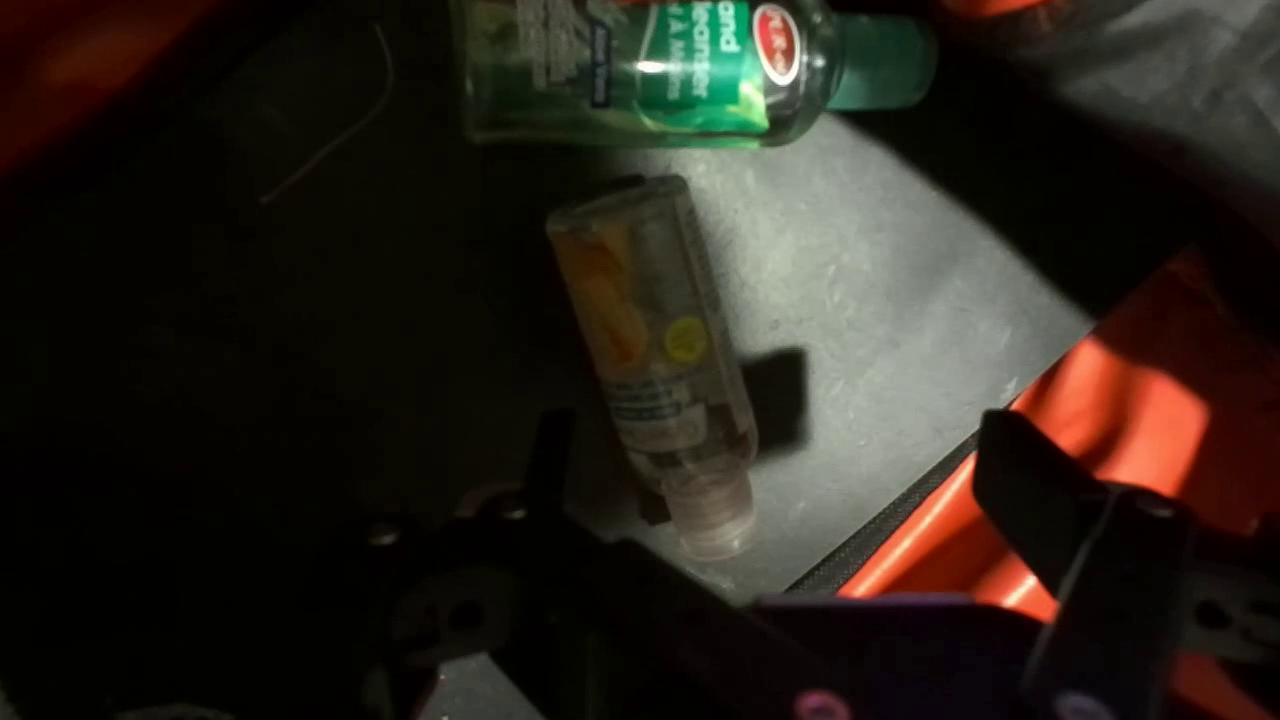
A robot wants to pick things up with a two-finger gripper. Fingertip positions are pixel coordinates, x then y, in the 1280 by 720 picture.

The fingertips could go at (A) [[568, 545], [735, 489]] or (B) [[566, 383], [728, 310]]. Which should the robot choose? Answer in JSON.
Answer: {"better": "B", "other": "off_balance"}

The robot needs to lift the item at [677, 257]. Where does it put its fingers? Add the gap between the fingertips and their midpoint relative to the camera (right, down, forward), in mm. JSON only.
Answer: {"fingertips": [[559, 411], [750, 335]], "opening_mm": 56, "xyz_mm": [4, 3, 195]}

